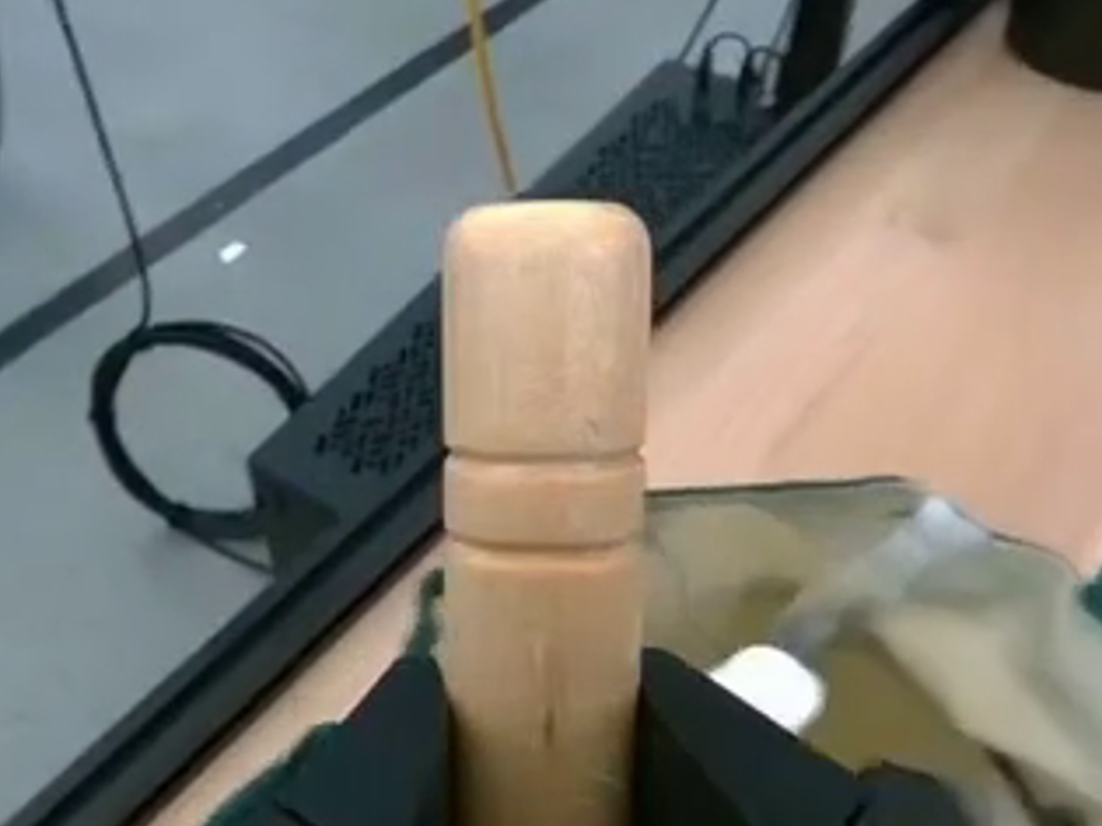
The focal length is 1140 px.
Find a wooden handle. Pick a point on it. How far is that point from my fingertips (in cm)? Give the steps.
Where the fingertips would meet: at (520, 695), depth ≈ 11.0 cm
Wooden handle: at (551, 260), depth ≈ 9.0 cm
Ahead = object depth − fingertip depth = 9.0 − 11.0 = -2.0 cm
Right of the fingertips ≈ 0.1 cm
Down from the fingertips ≈ -3.8 cm
Total distance = √(ahead² + right² + down²) = √((-2.0)² + 0.1² + (-3.8)²) = 4.3 cm
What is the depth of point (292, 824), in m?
0.071
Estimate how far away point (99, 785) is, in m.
0.291
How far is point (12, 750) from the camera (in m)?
1.267
